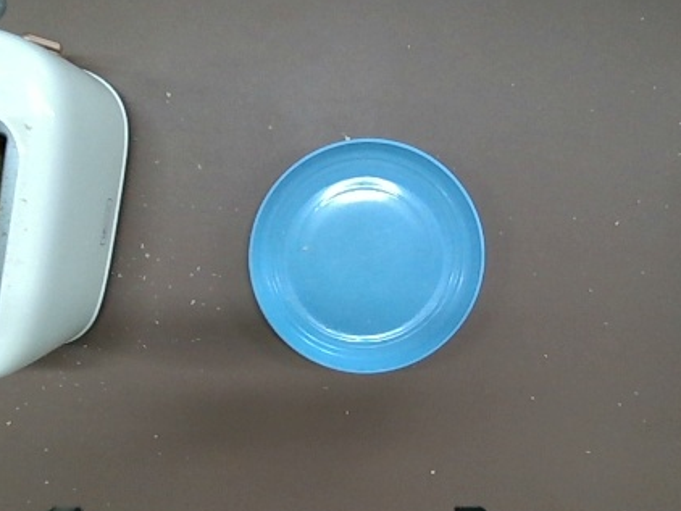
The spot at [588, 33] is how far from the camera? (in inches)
Depth: 21.7 inches.
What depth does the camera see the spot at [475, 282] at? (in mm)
536 millimetres, roughly.
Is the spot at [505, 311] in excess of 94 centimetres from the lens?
no
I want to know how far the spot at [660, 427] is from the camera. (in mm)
About 590 millimetres.
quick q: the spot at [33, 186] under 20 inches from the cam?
yes
